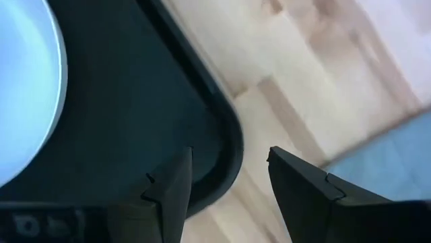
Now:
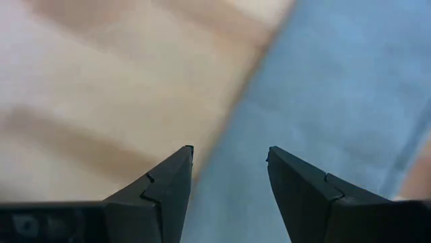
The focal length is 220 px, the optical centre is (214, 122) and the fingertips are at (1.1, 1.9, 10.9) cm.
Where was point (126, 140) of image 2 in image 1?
[309, 121]
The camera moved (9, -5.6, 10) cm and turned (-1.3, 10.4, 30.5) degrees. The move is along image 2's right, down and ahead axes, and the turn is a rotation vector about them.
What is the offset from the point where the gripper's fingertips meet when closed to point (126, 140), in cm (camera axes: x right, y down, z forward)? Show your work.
Match in image 1: (309, 121)
Lens distortion: small
With the camera's turn undone = (309, 121) rotated by (1.3, -10.4, -30.5) degrees = (253, 81)
Shift in x = 253 − 126 = 127 px
Pixels from centre = 253 − 214 = 39 px
Depth = (focal length × move right − pixels from centre × move ahead) ÷ shift = (220 × 9 − 39 × 10) ÷ 127 = (1980 − 390) ÷ 127 = 1590 ÷ 127 = 12.5 cm
Right of the camera = (x − centre x) × depth ÷ focal length = (126 − 214) × 12.5 ÷ 220 = -5.0 cm
Down from the camera = (y − centre y) × depth ÷ focal length = (140 − 122) × 12.5 ÷ 220 = 1.0 cm
Offset = (right, down, depth) − fingertips = (-5.0, 1.0, 12.5) − (1.1, 1.9, 10.9) = (-6.1, -0.9, 1.6) cm
Between the fingers? no
